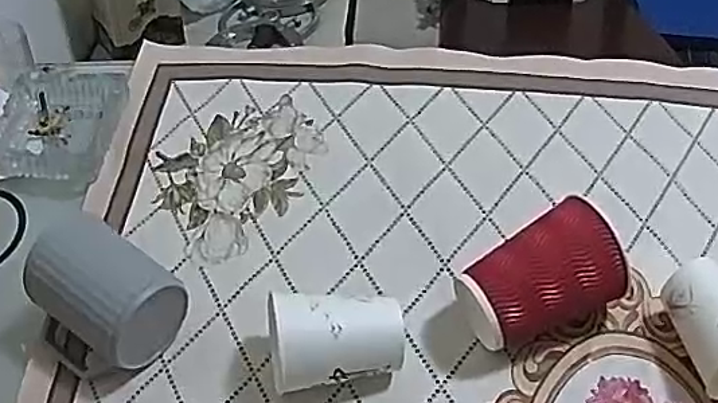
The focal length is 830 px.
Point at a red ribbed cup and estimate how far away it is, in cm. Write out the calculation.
Position in the image: (562, 262)
Opposite edges: (515, 233), (569, 323)
Span in the image = √((569 - 515)² + (323 - 233)²) = 105 px
Actual span ≈ 7.5 cm
Distance = focal length × actual span / span in the image = 830 × 7.5 / 105 = 59.3 cm
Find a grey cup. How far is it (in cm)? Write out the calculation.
Position in the image: (114, 305)
Opposite edges: (29, 249), (162, 352)
Span in the image = √((162 - 29)² + (352 - 249)²) = 168 px
Actual span ≈ 12.3 cm
Distance = focal length × actual span / span in the image = 830 × 12.3 / 168 = 60.8 cm
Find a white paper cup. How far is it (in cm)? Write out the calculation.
Position in the image: (316, 336)
Opposite edges: (270, 343), (405, 343)
Span in the image = 405 - 270 = 135 px
Actual span ≈ 9.2 cm
Distance = focal length × actual span / span in the image = 830 × 9.2 / 135 = 56.6 cm
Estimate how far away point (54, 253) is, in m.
0.576
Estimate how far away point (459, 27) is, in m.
1.377
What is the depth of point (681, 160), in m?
0.697
